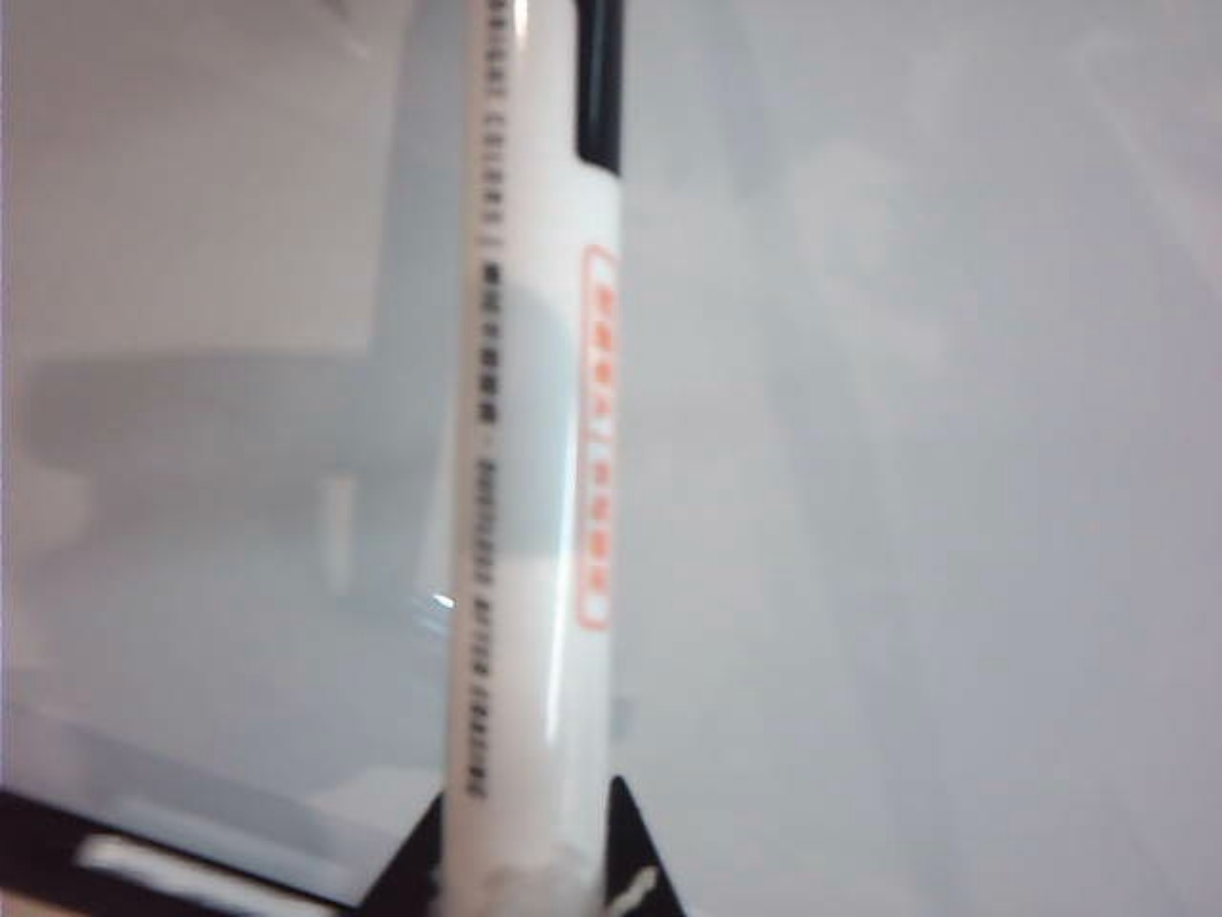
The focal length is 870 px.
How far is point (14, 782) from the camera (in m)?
0.354
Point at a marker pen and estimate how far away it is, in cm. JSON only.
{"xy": [524, 826], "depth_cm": 7.8}
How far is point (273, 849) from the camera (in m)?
0.348
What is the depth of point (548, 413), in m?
0.081
